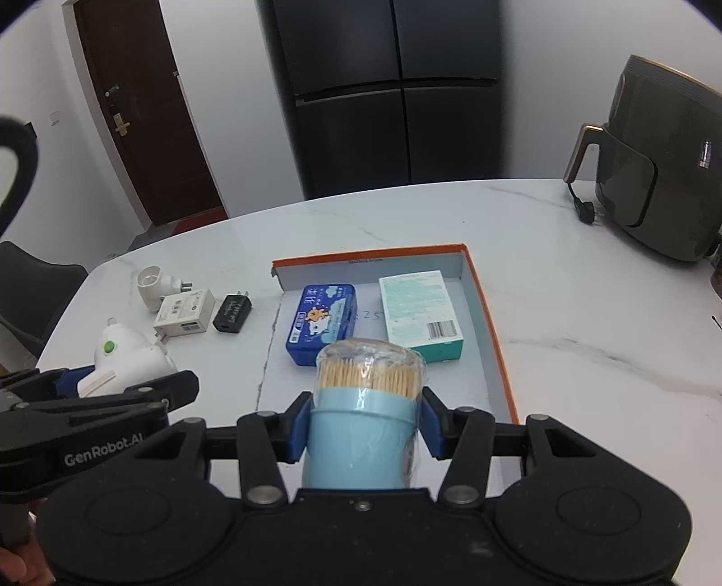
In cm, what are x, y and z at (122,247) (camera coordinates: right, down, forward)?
(-170.4, -50.6, 191.0)

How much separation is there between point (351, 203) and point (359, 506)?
554 mm

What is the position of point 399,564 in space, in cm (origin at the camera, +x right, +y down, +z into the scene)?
(0.5, 3.7, 4.1)

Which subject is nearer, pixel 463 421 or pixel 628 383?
pixel 463 421

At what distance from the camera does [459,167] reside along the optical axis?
4.227ft

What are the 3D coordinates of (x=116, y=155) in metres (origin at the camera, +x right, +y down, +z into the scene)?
(-1.733, -1.144, 1.687)

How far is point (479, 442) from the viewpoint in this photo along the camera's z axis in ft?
0.255

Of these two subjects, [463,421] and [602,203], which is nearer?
[463,421]

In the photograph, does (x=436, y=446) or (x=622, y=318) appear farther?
(x=622, y=318)

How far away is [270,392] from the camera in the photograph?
325 millimetres

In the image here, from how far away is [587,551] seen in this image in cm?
3.5

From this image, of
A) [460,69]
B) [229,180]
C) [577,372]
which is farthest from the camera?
[229,180]

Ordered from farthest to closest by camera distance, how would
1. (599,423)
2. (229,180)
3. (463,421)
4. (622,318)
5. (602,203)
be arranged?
1. (229,180)
2. (602,203)
3. (622,318)
4. (599,423)
5. (463,421)

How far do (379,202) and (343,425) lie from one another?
49.8cm

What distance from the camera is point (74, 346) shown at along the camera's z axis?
0.422 metres

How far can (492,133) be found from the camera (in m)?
1.166

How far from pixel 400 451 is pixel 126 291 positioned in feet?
1.942

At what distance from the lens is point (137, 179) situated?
1893 mm

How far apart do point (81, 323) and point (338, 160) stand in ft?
3.569

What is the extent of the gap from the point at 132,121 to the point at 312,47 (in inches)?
61.56

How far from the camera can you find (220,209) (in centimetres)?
215.8

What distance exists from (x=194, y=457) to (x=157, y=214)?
2.707m

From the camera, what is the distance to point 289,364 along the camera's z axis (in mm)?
345
